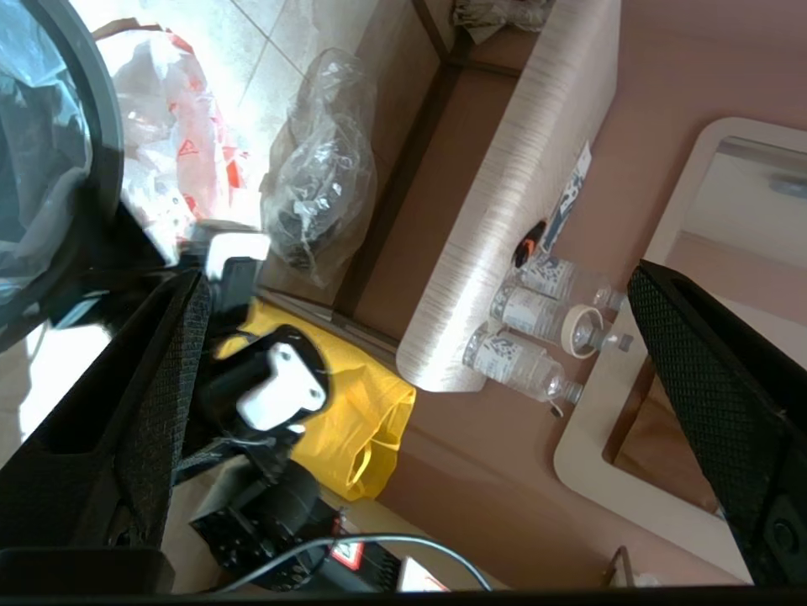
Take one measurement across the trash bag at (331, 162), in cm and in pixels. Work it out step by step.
Actual size ≈ 36.2 cm
Opposite edges: (296, 269), (363, 68)
Apparent size = √((363 − 296)² + (269 − 68)²) = 212 px
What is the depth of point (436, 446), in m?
1.11
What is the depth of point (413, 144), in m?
1.22
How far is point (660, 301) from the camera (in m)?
0.11
